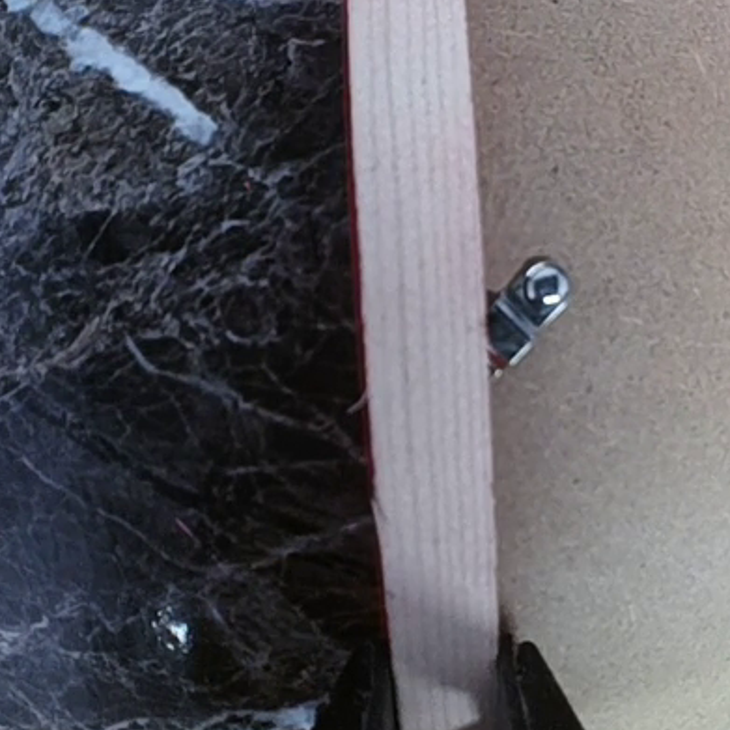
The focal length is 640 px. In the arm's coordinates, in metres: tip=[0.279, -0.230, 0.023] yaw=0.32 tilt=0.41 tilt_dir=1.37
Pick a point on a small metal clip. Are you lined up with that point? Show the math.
Small metal clip: at (536, 295)
Going straight down, the gripper lands at: (447, 670)
Offset right in the picture ≈ 0.014 m
Offset up in the picture ≈ 0.059 m
Picture right, in the arm's axes = (cos(yaw), sin(yaw)) = (cos(0.32), sin(0.32)) = (0.949, 0.315)
Picture up, in the arm's axes = (-sin(yaw), cos(yaw)) = (-0.315, 0.949)
Move = offset right × picture right + offset up × picture up = 0.014 × (0.949, 0.315) + 0.059 × (-0.315, 0.949) = (-0.005, 0.060) m
New position = tip + move = (0.279, -0.230) + (-0.005, 0.060) = (0.274, -0.170) m
Length of the move = √((-0.005)² + 0.060²) = 0.060 m
Lined up (within 0.02 m)? 0.060 ≥ 0.02, so no
